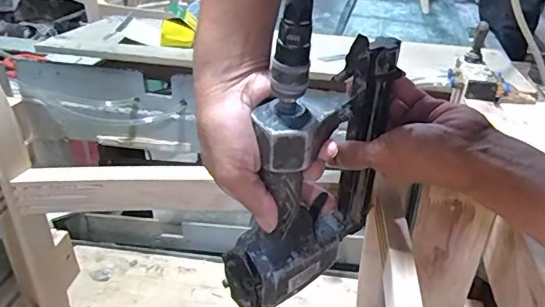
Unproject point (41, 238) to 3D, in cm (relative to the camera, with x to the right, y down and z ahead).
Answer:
(-33.9, 12.4, 73.2)

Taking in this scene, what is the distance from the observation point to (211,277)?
936 millimetres

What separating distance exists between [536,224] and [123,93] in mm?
700

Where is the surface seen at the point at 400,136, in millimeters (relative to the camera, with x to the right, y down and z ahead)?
(103, -13, 372)

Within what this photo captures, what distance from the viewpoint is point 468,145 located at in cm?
34.6

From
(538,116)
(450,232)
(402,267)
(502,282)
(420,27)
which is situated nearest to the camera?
(402,267)

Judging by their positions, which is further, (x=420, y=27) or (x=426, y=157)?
(x=420, y=27)

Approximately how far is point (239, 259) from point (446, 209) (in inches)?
8.63

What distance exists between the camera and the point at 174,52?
819 mm

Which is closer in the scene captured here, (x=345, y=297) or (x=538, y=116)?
(x=538, y=116)

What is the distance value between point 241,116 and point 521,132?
41.0 centimetres

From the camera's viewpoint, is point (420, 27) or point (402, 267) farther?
point (420, 27)

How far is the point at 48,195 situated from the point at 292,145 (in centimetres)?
31.1

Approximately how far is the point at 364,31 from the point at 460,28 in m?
0.30

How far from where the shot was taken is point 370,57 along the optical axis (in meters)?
0.38

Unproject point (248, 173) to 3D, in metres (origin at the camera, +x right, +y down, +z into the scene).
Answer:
(-0.017, 0.015, 0.354)

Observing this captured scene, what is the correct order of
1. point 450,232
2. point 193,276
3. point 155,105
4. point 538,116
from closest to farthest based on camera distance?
point 450,232 < point 538,116 < point 155,105 < point 193,276

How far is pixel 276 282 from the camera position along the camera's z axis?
41.8 cm

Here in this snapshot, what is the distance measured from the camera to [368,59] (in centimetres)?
38.0

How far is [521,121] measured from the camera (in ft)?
1.93

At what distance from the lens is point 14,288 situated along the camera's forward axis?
0.66 meters

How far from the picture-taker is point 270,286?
420mm

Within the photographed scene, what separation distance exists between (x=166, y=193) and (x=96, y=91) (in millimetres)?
383
